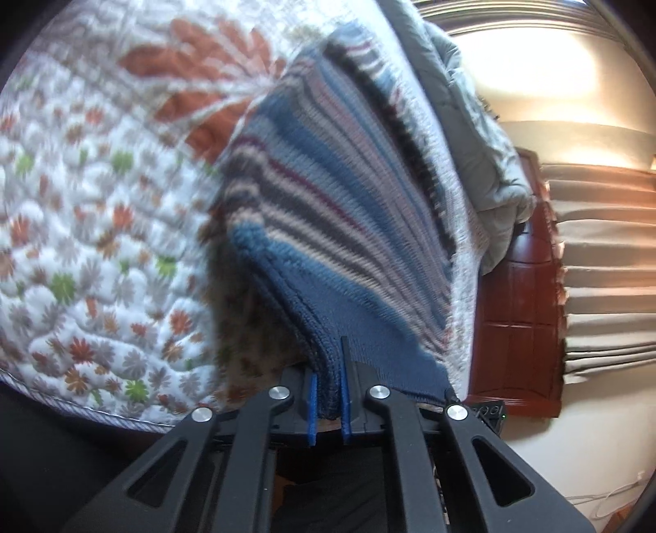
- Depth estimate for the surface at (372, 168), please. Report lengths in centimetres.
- It's roughly 25.5 cm from the lens.
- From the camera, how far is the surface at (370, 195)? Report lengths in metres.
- The surface at (370, 195) sits about 0.251 m away.
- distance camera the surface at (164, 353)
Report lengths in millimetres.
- That's 107 mm.
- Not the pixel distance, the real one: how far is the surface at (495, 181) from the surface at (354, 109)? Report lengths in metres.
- About 0.919 m apart.
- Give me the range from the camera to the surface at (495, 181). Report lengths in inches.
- I'd estimate 32.4 in.
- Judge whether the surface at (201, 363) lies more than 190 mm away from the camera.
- no
